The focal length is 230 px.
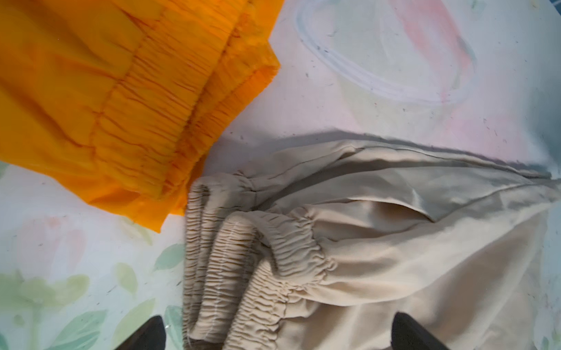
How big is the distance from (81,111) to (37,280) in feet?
0.376

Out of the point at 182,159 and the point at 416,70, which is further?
the point at 416,70

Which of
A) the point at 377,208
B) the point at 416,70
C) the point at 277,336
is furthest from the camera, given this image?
the point at 416,70

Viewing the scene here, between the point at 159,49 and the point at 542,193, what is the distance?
0.450m

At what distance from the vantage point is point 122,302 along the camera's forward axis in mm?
167

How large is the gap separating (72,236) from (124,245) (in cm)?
3.2

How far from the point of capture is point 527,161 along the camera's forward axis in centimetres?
38.8

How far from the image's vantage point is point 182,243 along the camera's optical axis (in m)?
0.183

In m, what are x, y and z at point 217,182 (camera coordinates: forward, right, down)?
(0.172, -0.047, 0.006)

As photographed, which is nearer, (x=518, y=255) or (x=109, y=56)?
(x=109, y=56)

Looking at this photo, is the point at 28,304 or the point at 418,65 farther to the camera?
the point at 418,65

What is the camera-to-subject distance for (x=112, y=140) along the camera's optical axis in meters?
0.129

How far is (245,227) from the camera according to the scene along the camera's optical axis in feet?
0.511

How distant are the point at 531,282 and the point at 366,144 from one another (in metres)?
0.374

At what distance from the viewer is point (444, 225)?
0.209 metres

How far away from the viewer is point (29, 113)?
11.5 centimetres

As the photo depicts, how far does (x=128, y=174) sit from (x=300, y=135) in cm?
14.4

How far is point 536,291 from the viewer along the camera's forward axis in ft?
1.202

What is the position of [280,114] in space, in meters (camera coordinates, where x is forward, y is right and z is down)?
(0.216, 0.000, -0.052)

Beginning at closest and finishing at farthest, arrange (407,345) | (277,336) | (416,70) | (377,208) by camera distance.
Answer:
1. (407,345)
2. (277,336)
3. (377,208)
4. (416,70)

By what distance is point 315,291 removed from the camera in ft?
0.506

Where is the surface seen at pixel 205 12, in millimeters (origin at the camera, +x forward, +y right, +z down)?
(155, -49, -98)

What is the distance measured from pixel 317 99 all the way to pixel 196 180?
136 mm
